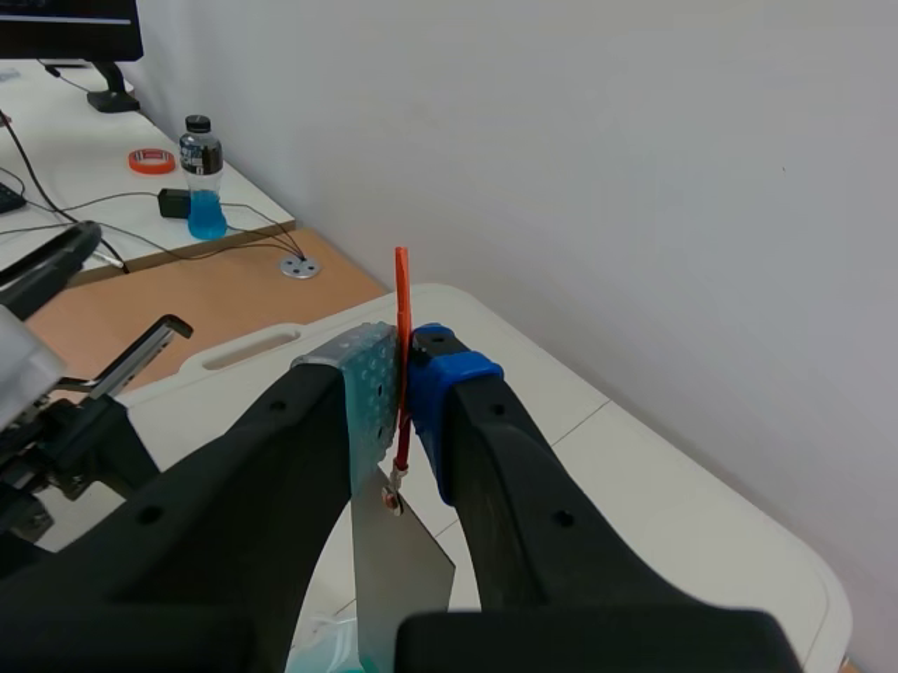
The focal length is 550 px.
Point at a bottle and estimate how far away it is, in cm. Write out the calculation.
Pixel: (201, 147)
Opposite edges: (199, 115), (206, 238)
Size in pixels = √((206 − 199)² + (238 − 115)²) = 123 px
Actual size ≈ 22.6 cm
Depth = focal length × actual size / size in pixels = 550 × 22.6 / 123 = 101.1 cm
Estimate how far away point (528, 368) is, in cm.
62.3
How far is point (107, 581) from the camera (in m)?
0.05
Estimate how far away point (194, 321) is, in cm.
88.1
